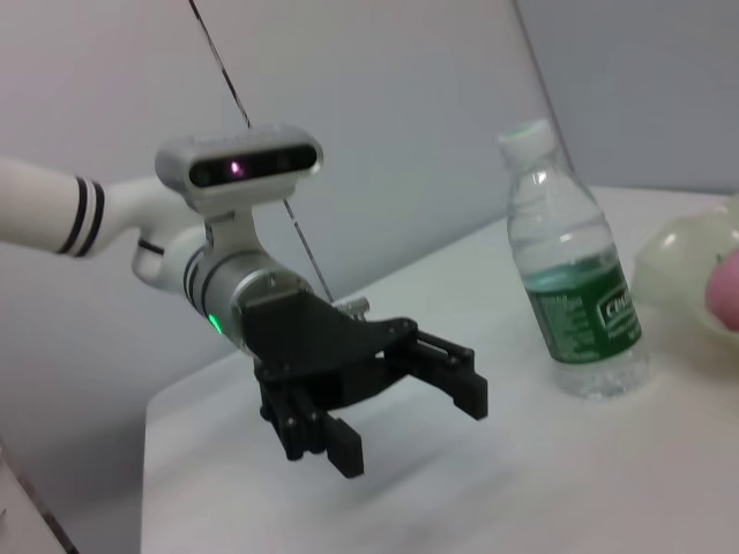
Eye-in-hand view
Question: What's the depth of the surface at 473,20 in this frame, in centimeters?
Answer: 83.6 centimeters

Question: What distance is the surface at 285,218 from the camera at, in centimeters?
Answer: 84.1 centimeters

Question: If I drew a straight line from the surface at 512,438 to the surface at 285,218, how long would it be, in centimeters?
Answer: 47.5 centimeters

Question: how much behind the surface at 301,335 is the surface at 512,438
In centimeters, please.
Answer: 9.0 centimeters

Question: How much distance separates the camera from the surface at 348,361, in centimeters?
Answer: 33.2 centimeters

